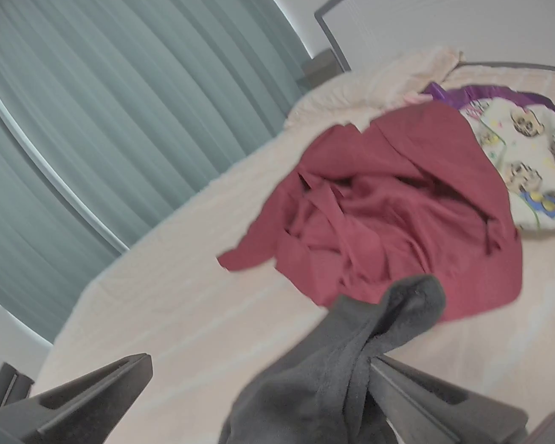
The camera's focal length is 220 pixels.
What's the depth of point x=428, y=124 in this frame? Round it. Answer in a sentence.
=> As far as I can tell, point x=428, y=124 is 0.20 meters from the camera.
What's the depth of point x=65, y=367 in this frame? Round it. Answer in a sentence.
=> As far as I can tell, point x=65, y=367 is 0.39 meters from the camera.
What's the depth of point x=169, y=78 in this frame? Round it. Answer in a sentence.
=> As far as I can tell, point x=169, y=78 is 1.07 meters from the camera.
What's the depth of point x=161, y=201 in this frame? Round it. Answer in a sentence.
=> As far as I can tell, point x=161, y=201 is 1.31 meters from the camera.
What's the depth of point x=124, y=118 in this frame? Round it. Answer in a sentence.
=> As far as I can tell, point x=124, y=118 is 1.06 meters from the camera.
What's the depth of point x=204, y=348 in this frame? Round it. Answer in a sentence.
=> As far as I can tell, point x=204, y=348 is 0.25 meters from the camera.
